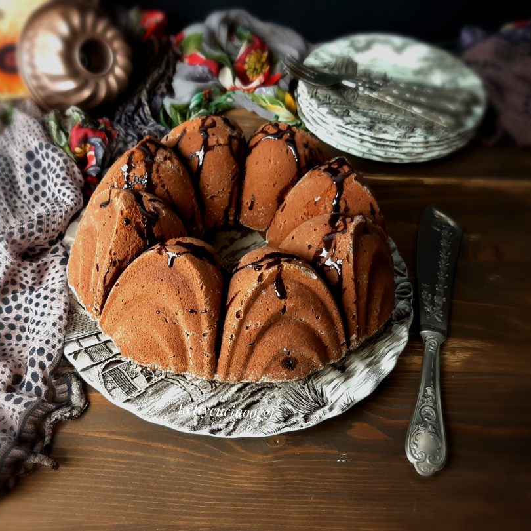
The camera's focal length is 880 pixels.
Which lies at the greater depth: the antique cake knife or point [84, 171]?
Point [84, 171] is further.

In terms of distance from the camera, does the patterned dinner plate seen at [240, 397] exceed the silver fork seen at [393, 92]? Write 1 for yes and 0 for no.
0

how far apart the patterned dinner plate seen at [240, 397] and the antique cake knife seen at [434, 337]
I get 6.7 inches.

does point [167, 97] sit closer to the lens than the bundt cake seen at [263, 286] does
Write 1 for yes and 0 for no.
0

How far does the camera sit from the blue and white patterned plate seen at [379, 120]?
It's about 33.7 inches away.

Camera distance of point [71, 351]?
Approximately 27.3 inches.

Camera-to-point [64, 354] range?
Its depth is about 27.3 inches.

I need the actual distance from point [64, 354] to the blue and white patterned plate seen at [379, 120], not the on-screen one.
Best guess: 15.2 inches.

